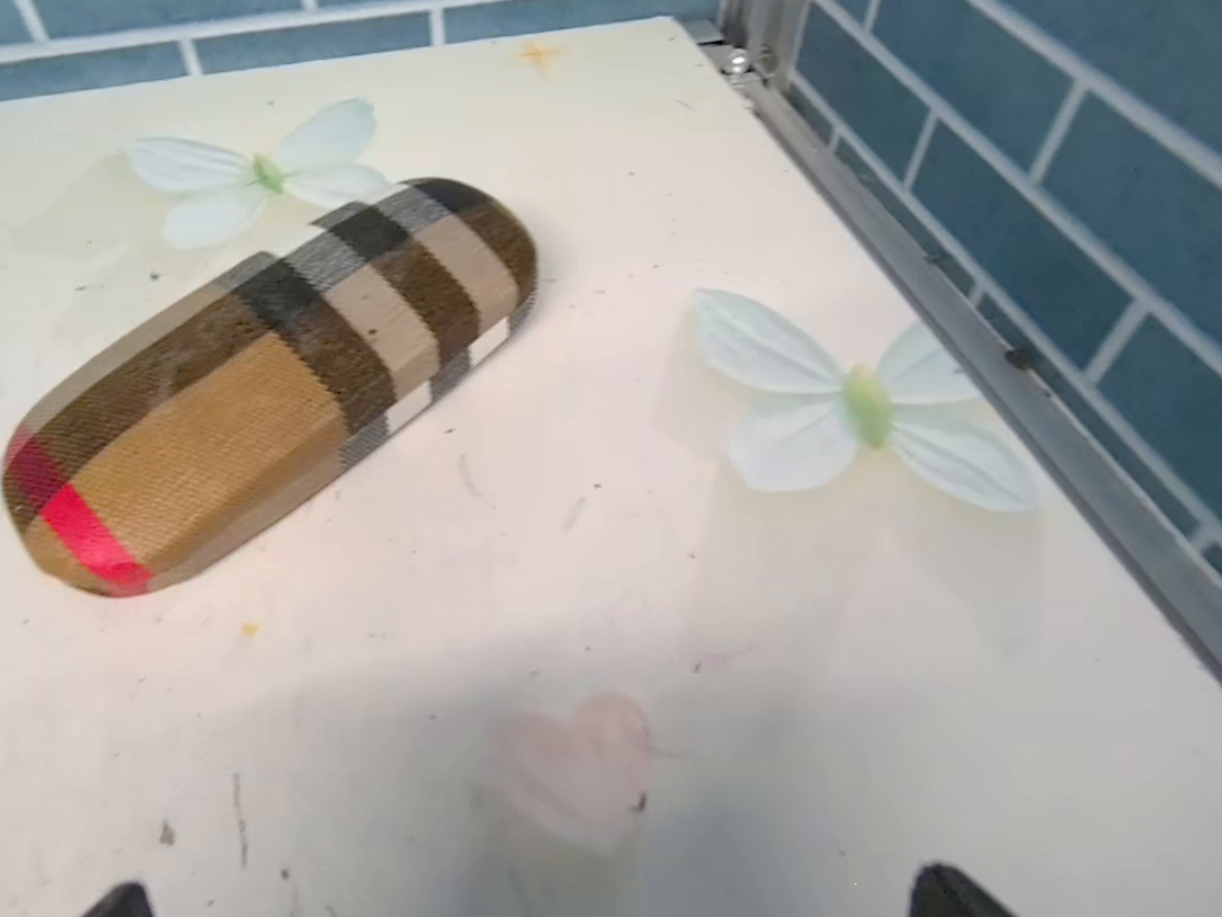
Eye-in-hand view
how long is the plaid case at pixel (269, 379) actually, not in the image
Answer in inches. Reply in plain English. Judging from the image, the plaid case at pixel (269, 379) is about 6 inches long.
Does a 3 inches opening suffice to grasp the plaid case at pixel (269, 379) across its width? Write 1 for yes and 0 for no. 1
